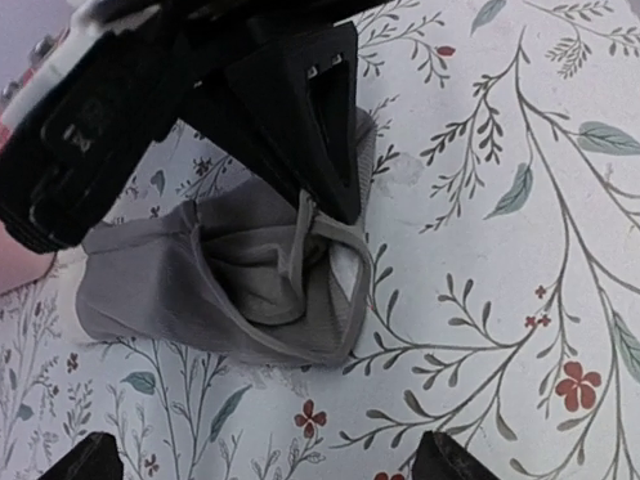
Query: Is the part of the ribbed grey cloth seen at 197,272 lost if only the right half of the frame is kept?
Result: yes
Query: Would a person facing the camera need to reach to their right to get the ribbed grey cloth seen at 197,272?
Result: yes
